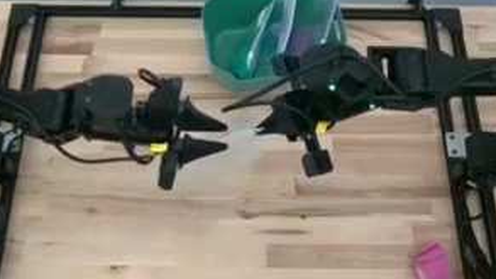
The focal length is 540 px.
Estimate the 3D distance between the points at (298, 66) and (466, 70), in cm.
23.2
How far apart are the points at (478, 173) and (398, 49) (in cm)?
36.5
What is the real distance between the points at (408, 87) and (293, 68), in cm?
17.9
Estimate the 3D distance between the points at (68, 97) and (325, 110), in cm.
36.8
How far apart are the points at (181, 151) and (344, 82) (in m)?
0.26
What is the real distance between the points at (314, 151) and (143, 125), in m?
0.24
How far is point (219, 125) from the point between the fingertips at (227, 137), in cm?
2.3
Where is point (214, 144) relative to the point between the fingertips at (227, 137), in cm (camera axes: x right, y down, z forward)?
-2.0, 0.8, -2.5
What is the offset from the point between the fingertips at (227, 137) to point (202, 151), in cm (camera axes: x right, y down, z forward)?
-3.8, 1.8, -2.5
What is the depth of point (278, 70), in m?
0.78
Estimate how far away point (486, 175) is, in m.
0.92
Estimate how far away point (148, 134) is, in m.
0.79
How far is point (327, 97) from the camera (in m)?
0.74
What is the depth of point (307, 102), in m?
0.73
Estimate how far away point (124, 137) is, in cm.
78.9
